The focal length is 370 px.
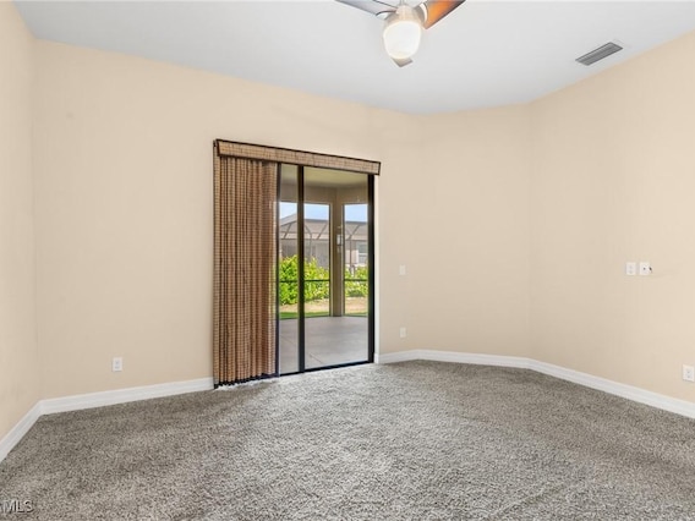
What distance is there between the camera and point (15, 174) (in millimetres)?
2605

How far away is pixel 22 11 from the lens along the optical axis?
8.72ft

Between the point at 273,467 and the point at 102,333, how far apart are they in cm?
203

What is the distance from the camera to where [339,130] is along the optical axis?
4.30m

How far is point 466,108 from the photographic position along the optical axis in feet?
14.9

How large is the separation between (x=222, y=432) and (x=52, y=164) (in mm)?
2571

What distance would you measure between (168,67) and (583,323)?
4.80 metres

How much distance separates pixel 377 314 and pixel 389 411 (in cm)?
156

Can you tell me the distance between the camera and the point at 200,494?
1.97m

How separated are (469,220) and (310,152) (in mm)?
2103

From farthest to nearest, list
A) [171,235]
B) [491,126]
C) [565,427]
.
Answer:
[491,126], [171,235], [565,427]

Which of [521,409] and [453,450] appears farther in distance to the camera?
[521,409]

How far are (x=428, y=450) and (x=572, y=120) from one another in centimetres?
361

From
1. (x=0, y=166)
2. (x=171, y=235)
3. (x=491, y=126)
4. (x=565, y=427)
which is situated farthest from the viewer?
(x=491, y=126)

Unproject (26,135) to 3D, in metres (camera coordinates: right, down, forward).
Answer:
(-2.48, -0.97, 2.82)

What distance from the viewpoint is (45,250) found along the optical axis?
3.00 metres

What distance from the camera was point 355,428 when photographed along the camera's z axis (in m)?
2.78

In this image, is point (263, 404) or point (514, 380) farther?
point (514, 380)

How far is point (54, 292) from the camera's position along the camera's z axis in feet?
9.92

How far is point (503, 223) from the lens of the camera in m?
4.48

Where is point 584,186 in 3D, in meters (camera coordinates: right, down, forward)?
(2.42, -0.76, 3.86)

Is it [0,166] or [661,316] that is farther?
[661,316]

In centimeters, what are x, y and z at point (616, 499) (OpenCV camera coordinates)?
(141, 126, 198)
